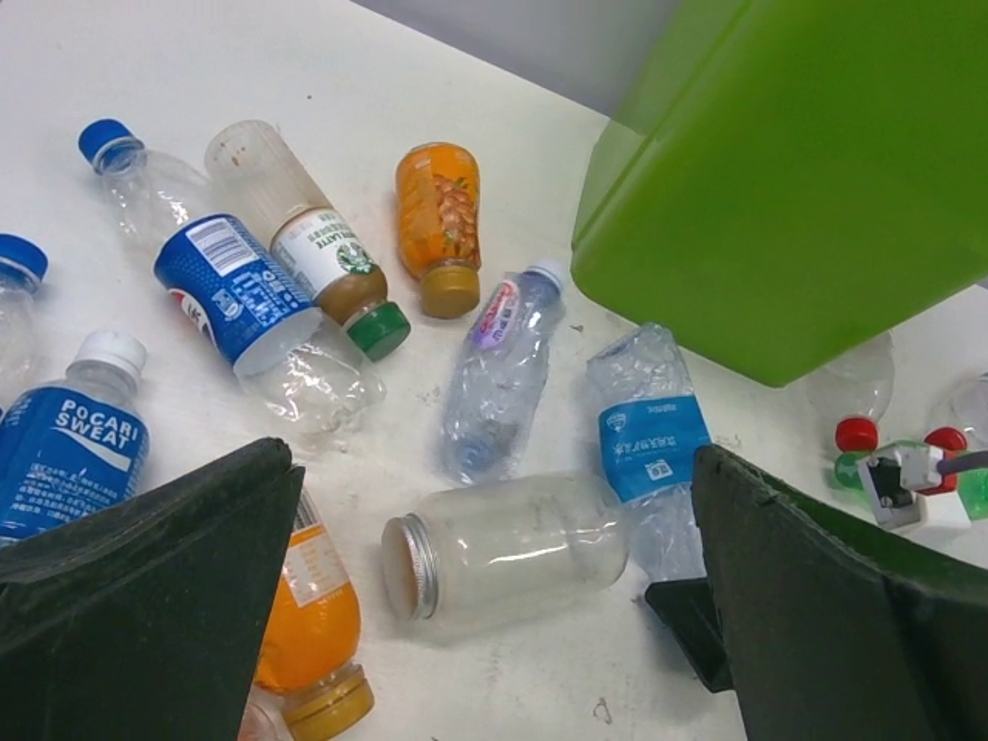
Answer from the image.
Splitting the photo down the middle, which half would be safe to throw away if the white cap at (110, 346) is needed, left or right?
Right.
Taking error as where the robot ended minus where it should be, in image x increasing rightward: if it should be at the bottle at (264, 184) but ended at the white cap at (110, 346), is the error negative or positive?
Negative.
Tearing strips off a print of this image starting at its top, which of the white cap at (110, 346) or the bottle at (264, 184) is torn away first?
The bottle.
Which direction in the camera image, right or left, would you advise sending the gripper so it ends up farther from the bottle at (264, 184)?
Right.
